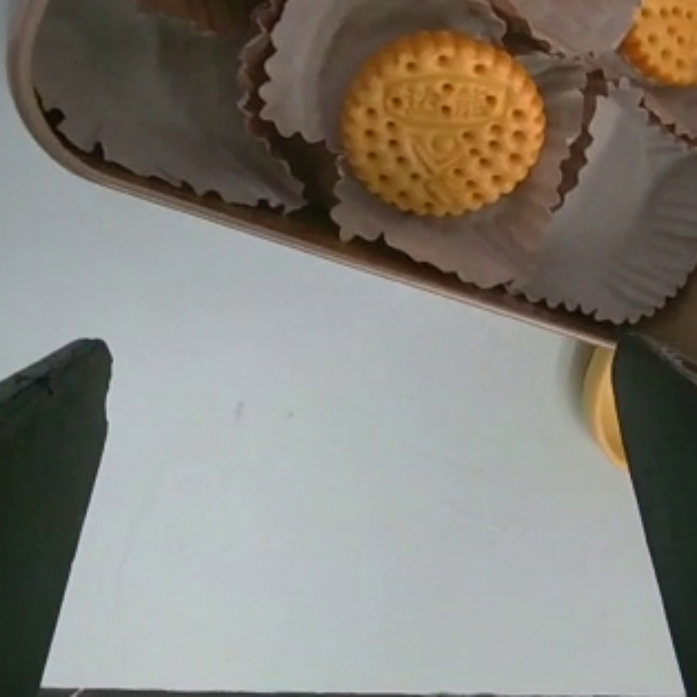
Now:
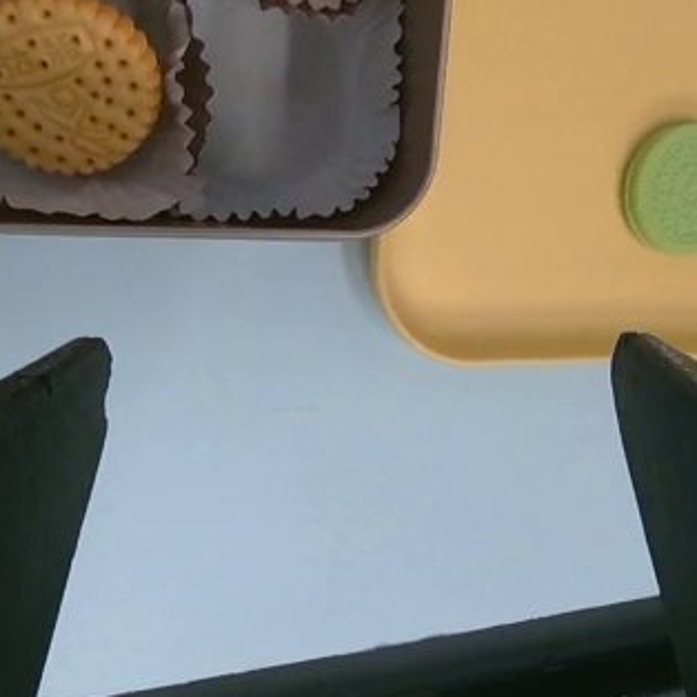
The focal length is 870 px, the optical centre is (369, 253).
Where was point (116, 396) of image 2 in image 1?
[329, 427]
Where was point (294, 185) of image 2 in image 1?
[582, 282]
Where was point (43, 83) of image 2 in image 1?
[434, 126]
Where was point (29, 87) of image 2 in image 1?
[419, 125]
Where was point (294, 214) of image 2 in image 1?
[592, 314]
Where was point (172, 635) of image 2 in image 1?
[279, 647]
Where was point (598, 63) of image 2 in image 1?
out of view
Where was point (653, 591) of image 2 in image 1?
[662, 693]
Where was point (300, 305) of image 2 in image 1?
[512, 376]
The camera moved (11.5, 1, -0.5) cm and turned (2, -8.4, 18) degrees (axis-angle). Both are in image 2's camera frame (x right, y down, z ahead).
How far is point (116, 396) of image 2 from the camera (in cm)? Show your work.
In image 1: (329, 427)
Lens distortion: small
Without the rotation = (329, 427) rotated by (-2, 8.4, -18) degrees = (517, 444)
Parallax in x = 517 - 116 = 401 px
Pixels from centre = 517 - 369 = 148 px
Depth = (focal length × move right - pixels from centre × move ahead) / parallax = (870 × 11.5 - 148 × (-0.5)) / 401 = (10005 - (-74)) / 401 = 10079 / 401 = 25.1 cm
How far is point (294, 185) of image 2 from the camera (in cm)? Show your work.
In image 1: (582, 282)
Lens distortion: small
Without the rotation = (582, 282) rotated by (-2, 8.4, -18) degrees = (725, 223)
Parallax in x = 725 - 294 = 431 px
Pixels from centre = 725 - 369 = 356 px
Depth = (focal length × move right - pixels from centre × move ahead) / parallax = (870 × 11.5 - 356 × (-0.5)) / 431 = (10005 - (-178)) / 431 = 10183 / 431 = 23.6 cm
